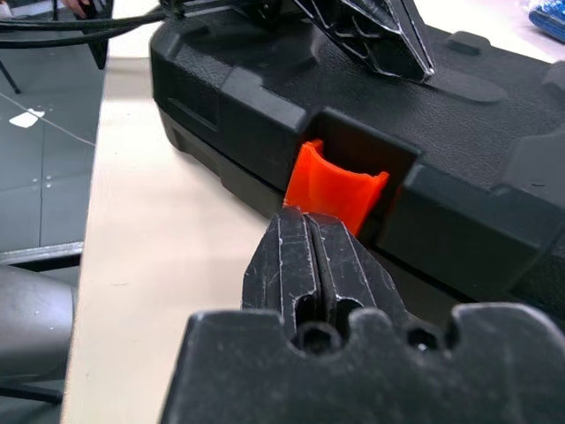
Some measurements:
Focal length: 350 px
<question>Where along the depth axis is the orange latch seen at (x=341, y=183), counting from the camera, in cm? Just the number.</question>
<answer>10.3</answer>
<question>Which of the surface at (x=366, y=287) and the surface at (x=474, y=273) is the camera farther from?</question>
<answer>surface at (x=474, y=273)</answer>
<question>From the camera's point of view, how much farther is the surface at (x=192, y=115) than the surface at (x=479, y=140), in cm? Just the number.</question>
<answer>4.8</answer>
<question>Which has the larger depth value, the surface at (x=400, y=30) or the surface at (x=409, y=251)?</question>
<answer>surface at (x=400, y=30)</answer>
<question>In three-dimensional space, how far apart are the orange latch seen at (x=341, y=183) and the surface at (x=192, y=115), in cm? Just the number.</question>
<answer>8.1</answer>
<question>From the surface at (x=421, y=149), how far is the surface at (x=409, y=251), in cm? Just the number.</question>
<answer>3.0</answer>
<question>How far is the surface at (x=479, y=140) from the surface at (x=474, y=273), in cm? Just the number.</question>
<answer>4.0</answer>
